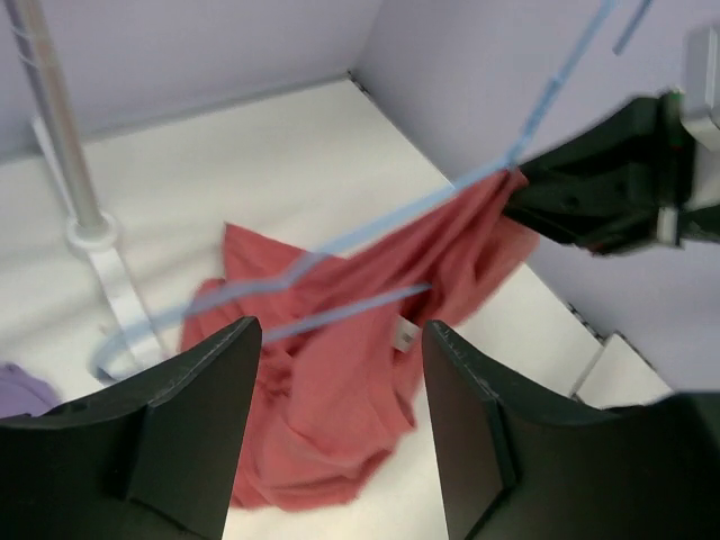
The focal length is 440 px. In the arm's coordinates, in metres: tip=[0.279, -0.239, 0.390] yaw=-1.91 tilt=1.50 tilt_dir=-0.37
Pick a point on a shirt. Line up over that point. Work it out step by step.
Shirt: at (339, 394)
Where the gripper would land: (214, 493)
Offset right in the picture ≈ 0.071 m
Offset up in the picture ≈ 0.055 m
Picture right, in the arm's axes = (cos(yaw), sin(yaw)) = (cos(-1.91), sin(-1.91)) = (-0.333, -0.943)
Picture up, in the arm's axes = (-sin(yaw), cos(yaw)) = (0.943, -0.333)
Move = offset right * picture right + offset up * picture up = 0.071 * (-0.333, -0.943) + 0.055 * (0.943, -0.333) = (0.028, -0.085) m
New position = tip + move = (0.279, -0.239) + (0.028, -0.085) = (0.307, -0.324) m
Length of the move = sqrt(0.028^2 + (-0.085)^2) = 0.089 m
Lined up already (within 0.02 m)? 0.089 >= 0.02, so no
